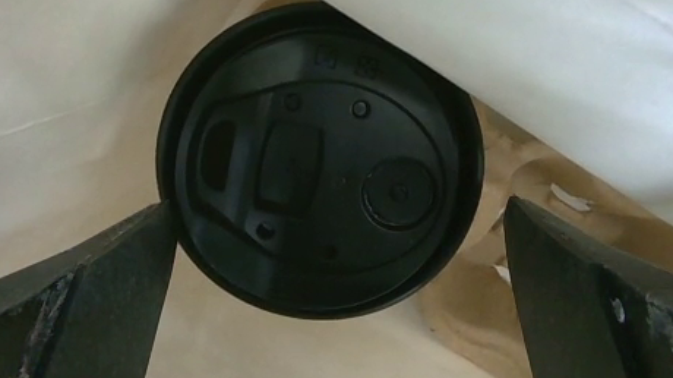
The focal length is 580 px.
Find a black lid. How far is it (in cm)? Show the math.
Location: (322, 158)
Edges: (175, 85), (451, 255)
Size in the image = sqrt((451 - 175)^2 + (255 - 85)^2) = 324 px
Actual size ≈ 8.2 cm
Distance = focal length * actual size / size in the image = 580 * 8.2 / 324 = 14.7 cm
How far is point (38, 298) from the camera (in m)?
0.09
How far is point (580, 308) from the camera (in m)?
0.10
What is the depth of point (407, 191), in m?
0.14
